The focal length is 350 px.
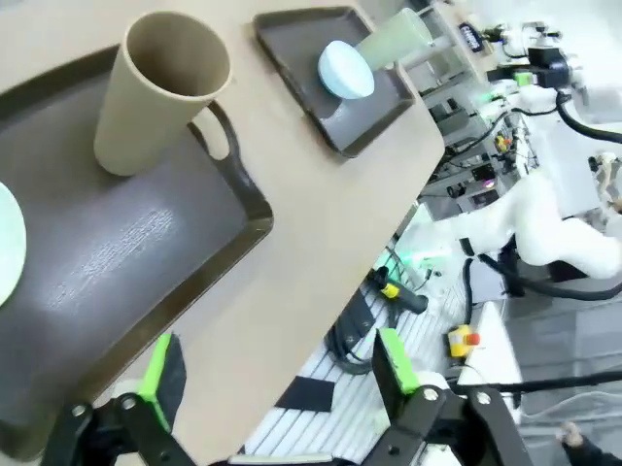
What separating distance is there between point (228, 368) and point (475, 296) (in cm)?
242.4

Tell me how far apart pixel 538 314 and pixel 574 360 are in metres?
0.711

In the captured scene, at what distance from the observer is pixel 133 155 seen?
0.279 meters

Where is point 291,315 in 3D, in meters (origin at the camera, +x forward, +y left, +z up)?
(0.434, 0.016, -0.093)

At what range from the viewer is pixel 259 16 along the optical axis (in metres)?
0.484

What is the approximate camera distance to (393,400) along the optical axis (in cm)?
10.8

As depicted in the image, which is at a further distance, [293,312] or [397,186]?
[397,186]

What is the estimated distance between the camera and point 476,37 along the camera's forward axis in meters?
2.138

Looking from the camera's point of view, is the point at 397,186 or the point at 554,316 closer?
the point at 397,186

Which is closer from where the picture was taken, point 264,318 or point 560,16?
point 264,318

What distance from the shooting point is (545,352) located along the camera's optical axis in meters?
2.714

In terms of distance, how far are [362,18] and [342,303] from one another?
673 mm

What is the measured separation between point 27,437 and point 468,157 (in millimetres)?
2548

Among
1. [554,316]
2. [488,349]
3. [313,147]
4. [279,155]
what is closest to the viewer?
[279,155]

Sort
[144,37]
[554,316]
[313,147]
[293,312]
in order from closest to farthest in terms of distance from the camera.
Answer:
[144,37] → [293,312] → [313,147] → [554,316]

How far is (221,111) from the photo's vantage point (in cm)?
38.3

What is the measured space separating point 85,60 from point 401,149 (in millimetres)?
617

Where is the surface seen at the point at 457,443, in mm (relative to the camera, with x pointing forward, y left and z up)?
(89, -47, -63)

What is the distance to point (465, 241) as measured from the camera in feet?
2.620

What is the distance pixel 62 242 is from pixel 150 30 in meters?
0.201

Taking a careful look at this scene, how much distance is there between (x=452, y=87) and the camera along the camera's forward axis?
1.998 m

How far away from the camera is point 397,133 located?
72.9 cm

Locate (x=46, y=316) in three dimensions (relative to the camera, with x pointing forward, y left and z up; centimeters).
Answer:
(24.9, 22.8, -6.8)
